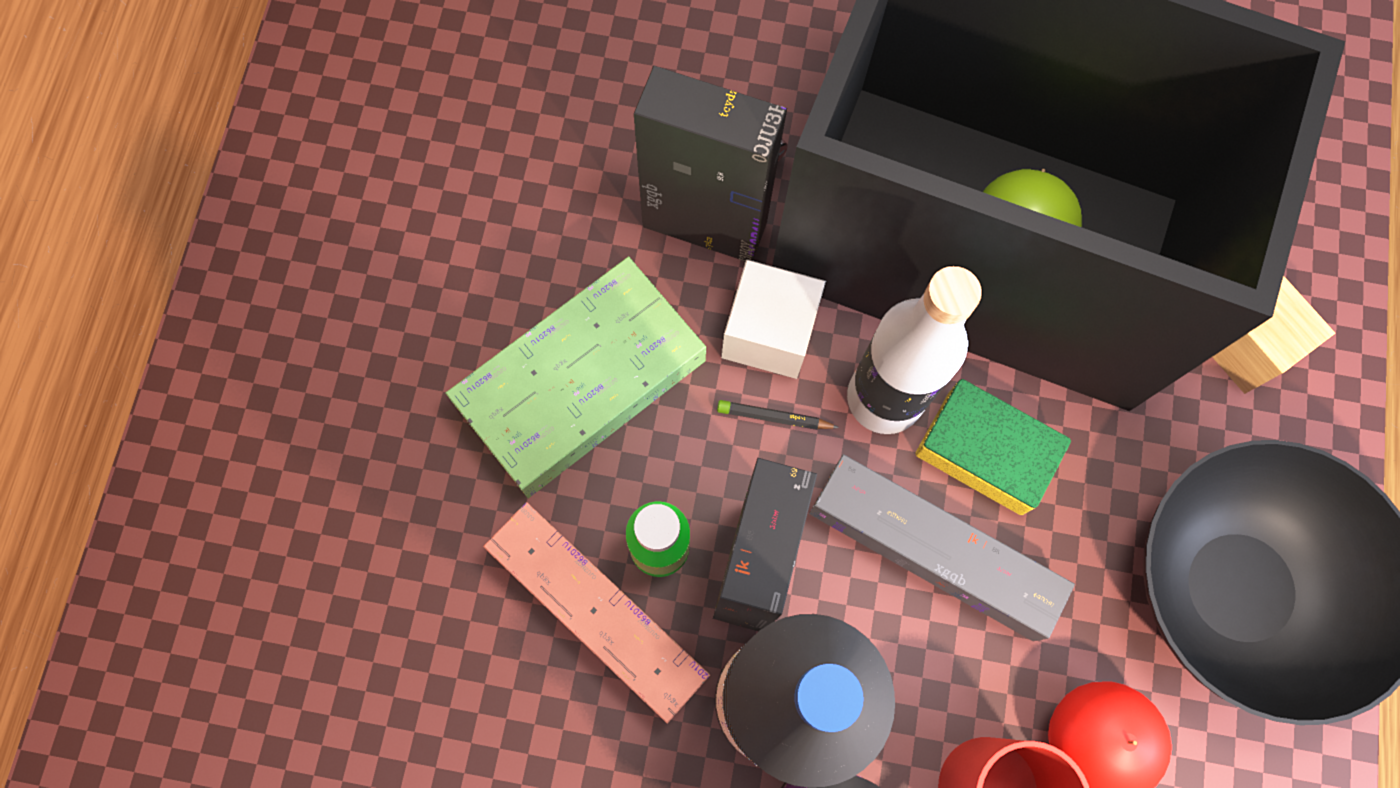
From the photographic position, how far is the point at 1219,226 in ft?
2.56

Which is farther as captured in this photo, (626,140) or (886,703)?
(626,140)

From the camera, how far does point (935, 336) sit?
0.69 metres

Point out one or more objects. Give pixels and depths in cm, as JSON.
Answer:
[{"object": "bowl", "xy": [1279, 581], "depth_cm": 83.5}, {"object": "bottle", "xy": [807, 700], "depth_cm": 51.0}]

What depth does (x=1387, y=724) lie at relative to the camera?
141.5 cm

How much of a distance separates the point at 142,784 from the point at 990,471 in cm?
64.5

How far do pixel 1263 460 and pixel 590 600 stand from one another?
0.50 metres

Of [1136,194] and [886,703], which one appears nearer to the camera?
[886,703]

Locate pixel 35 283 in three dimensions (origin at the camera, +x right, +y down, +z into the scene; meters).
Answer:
(-0.427, -0.071, 0.720)

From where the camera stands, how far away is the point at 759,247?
2.971ft

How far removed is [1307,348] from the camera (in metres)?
0.83

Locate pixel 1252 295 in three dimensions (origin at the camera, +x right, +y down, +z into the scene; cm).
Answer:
(32.8, -5.9, 66.5)

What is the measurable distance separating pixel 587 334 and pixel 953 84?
0.35 metres

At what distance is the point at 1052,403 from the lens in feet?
2.87

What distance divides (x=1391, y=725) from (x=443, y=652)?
48.82 inches

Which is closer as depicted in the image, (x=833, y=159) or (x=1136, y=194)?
(x=833, y=159)

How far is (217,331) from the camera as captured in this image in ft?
2.88

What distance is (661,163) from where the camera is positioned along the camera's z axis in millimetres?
788
